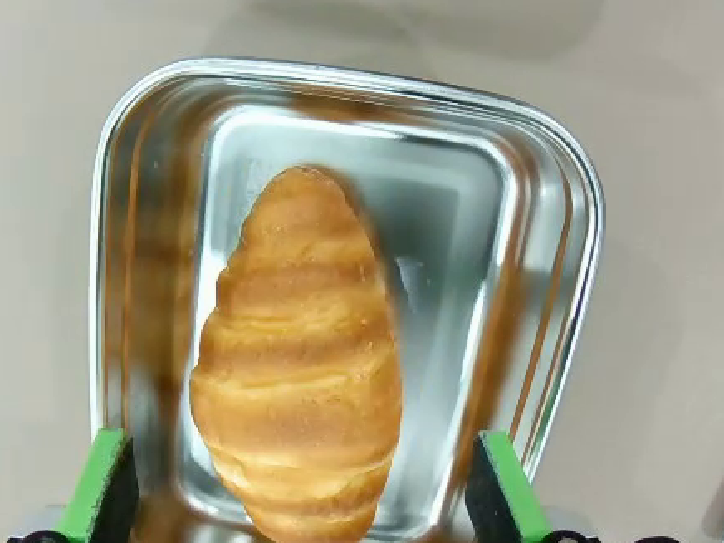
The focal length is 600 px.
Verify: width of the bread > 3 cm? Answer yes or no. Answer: Yes.
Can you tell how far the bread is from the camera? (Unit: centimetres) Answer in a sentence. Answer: Seen from the camera, the bread lies at a depth of 16.8 cm.
